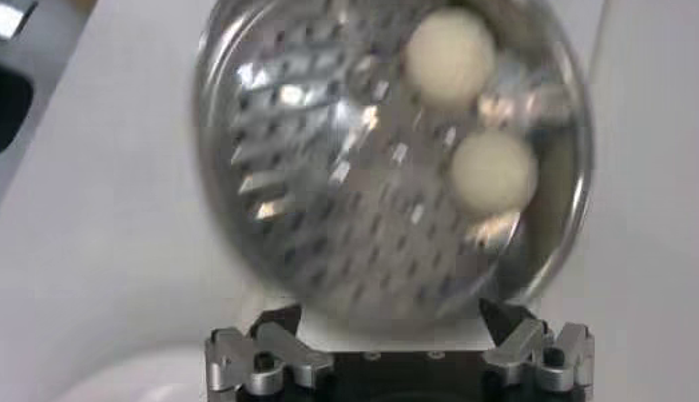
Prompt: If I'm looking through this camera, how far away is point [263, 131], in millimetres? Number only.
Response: 340

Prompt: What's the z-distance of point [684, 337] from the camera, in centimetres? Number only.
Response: 40.0

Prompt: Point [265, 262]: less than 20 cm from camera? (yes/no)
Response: no

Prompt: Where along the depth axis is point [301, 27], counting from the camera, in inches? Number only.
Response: 14.0

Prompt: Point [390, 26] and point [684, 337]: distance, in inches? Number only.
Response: 15.8

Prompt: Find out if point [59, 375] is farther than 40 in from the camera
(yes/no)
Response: no

